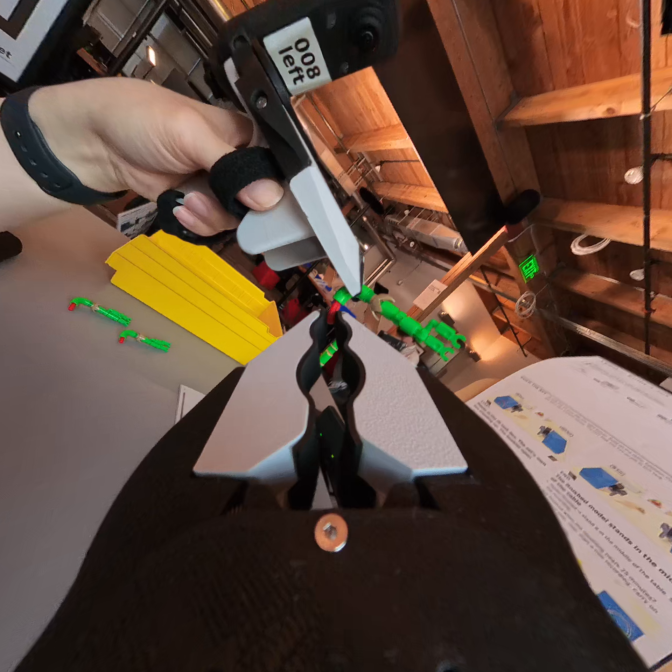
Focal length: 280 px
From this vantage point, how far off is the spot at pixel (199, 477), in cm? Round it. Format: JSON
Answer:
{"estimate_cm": 6}
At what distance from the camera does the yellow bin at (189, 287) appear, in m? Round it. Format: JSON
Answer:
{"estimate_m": 0.47}
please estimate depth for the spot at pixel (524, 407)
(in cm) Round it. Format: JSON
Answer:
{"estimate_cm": 42}
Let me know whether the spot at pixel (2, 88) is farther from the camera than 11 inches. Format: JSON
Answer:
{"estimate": true}
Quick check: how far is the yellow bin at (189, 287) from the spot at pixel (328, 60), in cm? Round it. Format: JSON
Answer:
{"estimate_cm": 39}
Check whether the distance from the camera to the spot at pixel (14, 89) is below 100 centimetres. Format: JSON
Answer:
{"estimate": true}
